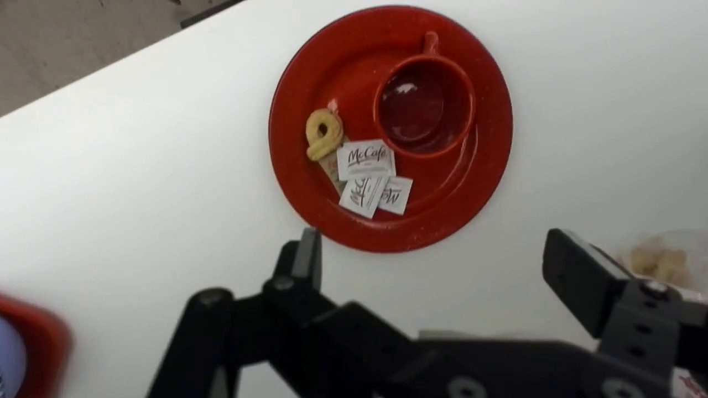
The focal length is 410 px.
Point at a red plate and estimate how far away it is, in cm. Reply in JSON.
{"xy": [475, 183], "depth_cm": 46.3}
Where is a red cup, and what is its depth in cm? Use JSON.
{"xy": [423, 108], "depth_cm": 44.2}
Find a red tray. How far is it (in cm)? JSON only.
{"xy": [47, 330], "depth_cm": 51.3}
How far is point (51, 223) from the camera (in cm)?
48.3
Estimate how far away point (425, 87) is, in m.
0.43
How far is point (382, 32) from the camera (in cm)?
41.6
